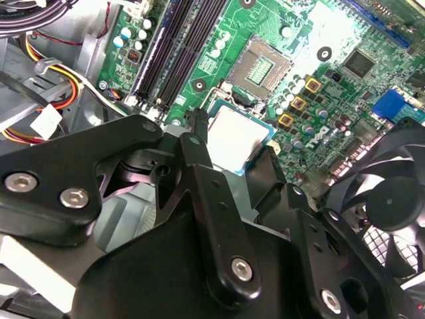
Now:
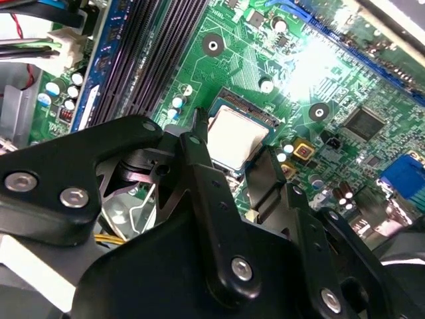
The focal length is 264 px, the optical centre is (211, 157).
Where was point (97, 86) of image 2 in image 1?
[163, 29]
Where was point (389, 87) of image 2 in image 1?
[377, 32]
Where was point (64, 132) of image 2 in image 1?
[127, 73]
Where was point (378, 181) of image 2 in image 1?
[370, 113]
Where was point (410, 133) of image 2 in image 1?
[394, 72]
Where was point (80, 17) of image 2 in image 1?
out of view
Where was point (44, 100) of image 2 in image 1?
[119, 42]
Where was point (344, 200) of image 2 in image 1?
[344, 127]
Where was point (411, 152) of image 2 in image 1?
[395, 87]
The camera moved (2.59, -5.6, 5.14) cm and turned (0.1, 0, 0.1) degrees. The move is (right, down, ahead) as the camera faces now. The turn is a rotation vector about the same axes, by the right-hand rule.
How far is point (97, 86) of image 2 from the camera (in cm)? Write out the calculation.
Same point in image 1: (163, 29)
Lens distortion: small
Without the rotation = (163, 29) rotated by (-0.1, 0, -0.1) degrees = (163, 30)
Parallax in x = 163 - 97 = 66 px
Pixels from centre = 163 - 211 = -48 px
Depth = (focal length * move right - pixels from centre * move ahead) / parallax = (264 * 2.59 - (-48) * 5.14) / 66 = (683.76 - (-246.72)) / 66 = 930.48 / 66 = 14.1 cm
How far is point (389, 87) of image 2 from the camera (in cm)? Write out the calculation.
Same point in image 1: (377, 32)
Lens distortion: small
Without the rotation = (377, 32) rotated by (-0.1, 0, -0.1) degrees = (377, 32)
Parallax in y = 32 - 87 = -55 px
Pixels from centre = 32 - 157 = -125 px
Depth = (focal length * move down - pixels from centre * move ahead) / parallax = (264 * (-5.6) - (-125) * 5.14) / (-55) = (-1478.4 - (-642.5)) / (-55) = -835.9 / (-55) = 15.2 cm
